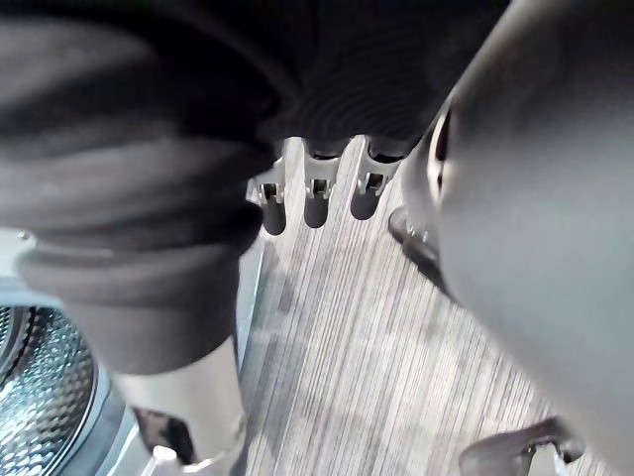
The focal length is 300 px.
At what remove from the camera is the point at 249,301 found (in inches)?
24.23

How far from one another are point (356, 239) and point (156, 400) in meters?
0.537

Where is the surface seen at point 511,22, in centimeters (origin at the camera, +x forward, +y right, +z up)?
(7.9, 5.4, 6.1)

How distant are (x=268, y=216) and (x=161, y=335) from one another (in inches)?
4.16

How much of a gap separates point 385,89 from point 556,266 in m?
0.069

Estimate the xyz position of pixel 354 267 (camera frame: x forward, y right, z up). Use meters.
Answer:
(0.585, 0.089, -0.035)

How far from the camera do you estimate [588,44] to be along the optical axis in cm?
6.6

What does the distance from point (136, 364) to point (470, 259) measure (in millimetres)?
111

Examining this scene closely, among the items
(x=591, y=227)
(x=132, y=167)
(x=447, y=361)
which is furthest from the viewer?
(x=447, y=361)

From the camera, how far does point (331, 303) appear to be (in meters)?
0.599

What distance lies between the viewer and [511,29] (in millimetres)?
80

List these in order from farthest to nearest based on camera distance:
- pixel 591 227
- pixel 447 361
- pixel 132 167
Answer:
pixel 447 361 > pixel 591 227 > pixel 132 167

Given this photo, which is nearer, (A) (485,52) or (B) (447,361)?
(A) (485,52)

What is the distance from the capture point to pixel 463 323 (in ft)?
1.686

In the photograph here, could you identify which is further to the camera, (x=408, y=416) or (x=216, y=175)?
(x=408, y=416)

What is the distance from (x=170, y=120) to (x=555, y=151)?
0.091 m

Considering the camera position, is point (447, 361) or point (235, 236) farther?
point (447, 361)

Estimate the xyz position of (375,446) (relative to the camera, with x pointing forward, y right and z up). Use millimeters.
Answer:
(559, 126, -370)

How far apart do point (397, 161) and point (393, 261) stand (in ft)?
1.482

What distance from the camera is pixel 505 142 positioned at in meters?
0.088

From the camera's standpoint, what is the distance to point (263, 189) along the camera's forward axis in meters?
0.134

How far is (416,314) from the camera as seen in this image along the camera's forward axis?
54.1 cm

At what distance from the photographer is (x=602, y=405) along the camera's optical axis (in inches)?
3.35
